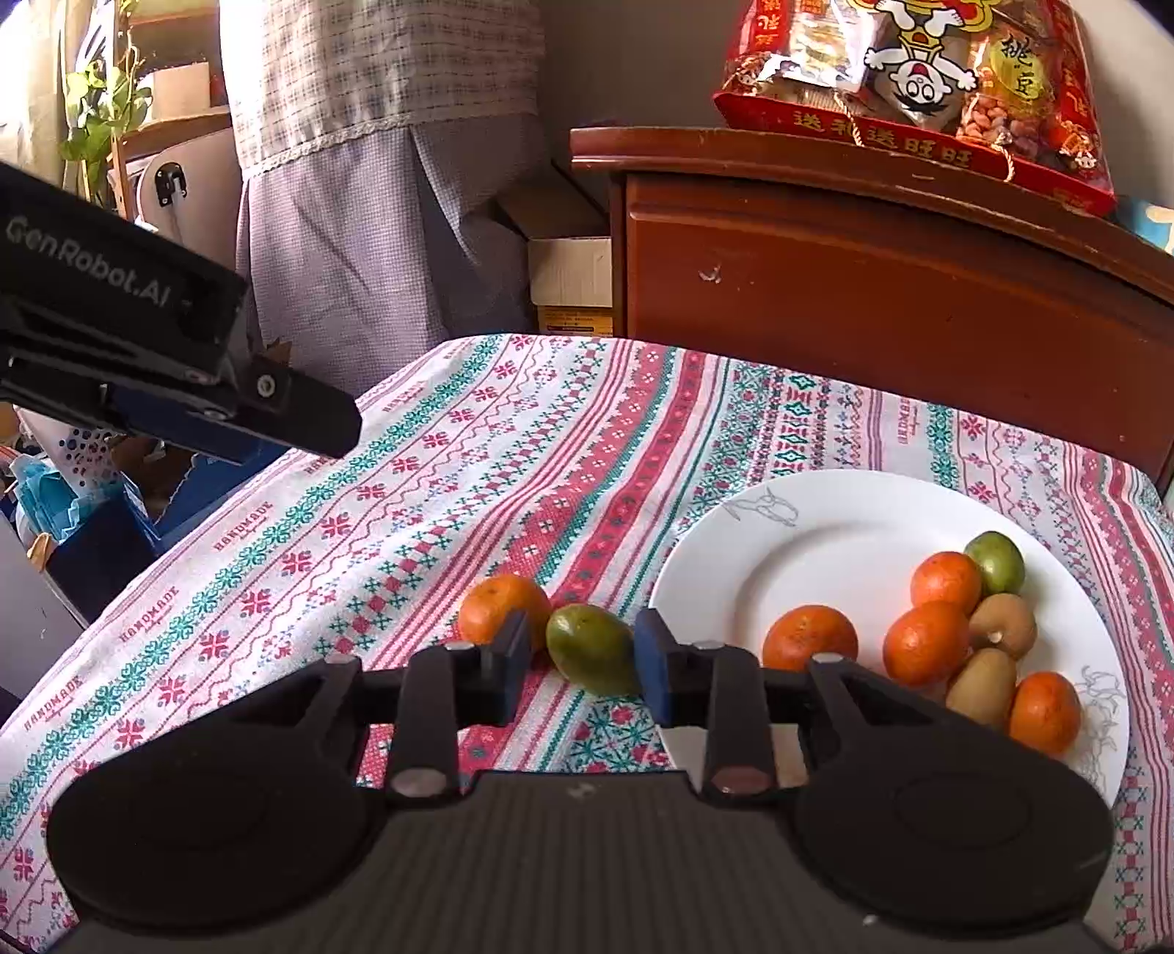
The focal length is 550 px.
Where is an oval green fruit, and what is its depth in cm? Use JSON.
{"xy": [588, 643], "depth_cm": 16.5}
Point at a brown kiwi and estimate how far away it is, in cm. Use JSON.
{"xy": [980, 693], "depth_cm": 13.3}
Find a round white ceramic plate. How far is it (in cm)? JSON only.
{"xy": [837, 538], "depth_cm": 21.8}
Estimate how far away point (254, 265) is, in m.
0.500
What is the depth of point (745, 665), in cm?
8.8
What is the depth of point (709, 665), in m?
0.095
